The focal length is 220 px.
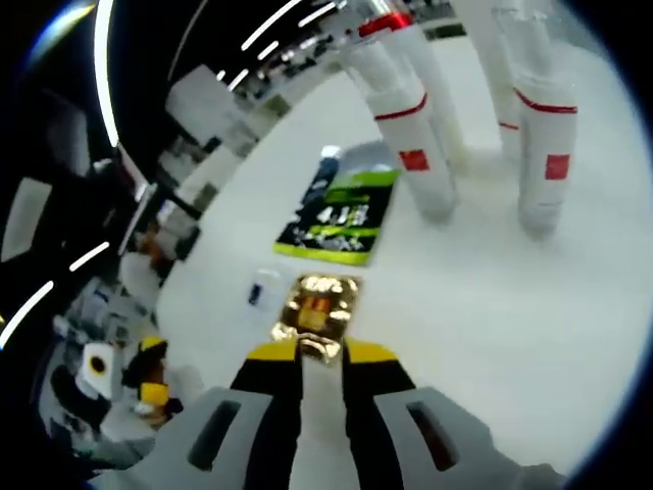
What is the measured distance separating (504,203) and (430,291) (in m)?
0.110

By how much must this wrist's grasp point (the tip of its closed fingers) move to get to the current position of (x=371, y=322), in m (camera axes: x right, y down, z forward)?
(0.028, 0.008, 0.039)

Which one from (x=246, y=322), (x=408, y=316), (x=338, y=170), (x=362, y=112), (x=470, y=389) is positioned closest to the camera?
(x=470, y=389)

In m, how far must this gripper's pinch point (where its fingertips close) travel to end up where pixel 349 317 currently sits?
0.054

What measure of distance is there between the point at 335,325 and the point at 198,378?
0.821 ft

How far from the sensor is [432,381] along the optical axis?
112 mm

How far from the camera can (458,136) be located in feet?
0.722

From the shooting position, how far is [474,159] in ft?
0.615

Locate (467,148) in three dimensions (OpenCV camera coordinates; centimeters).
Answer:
(17.4, -11.6, 20.1)

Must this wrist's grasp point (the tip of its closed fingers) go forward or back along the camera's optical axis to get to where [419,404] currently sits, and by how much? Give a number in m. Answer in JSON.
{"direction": "back", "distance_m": 0.075}

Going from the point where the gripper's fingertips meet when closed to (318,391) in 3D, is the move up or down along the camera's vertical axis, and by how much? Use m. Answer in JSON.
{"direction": "down", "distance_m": 0.068}

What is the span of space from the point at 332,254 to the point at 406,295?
0.097 meters

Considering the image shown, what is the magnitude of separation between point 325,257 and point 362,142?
22.8 centimetres

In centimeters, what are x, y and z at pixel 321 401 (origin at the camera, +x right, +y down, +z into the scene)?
(-0.2, 13.0, 14.5)

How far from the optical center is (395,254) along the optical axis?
18.9 centimetres

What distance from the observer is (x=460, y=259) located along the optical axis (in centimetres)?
14.9

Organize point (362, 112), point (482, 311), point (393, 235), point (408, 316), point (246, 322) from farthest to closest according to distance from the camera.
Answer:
1. point (362, 112)
2. point (246, 322)
3. point (393, 235)
4. point (408, 316)
5. point (482, 311)

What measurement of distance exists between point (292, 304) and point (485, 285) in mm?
185

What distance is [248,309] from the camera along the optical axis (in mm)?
264

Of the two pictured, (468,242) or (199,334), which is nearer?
(468,242)

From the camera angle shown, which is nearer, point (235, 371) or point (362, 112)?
point (235, 371)

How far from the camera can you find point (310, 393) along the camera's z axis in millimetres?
155

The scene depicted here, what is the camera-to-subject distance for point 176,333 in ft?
1.200

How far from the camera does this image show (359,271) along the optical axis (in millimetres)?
202

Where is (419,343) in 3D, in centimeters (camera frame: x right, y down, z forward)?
(6.9, 7.1, 13.4)

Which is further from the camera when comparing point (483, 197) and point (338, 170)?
point (338, 170)

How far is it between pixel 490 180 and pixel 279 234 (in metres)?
0.288
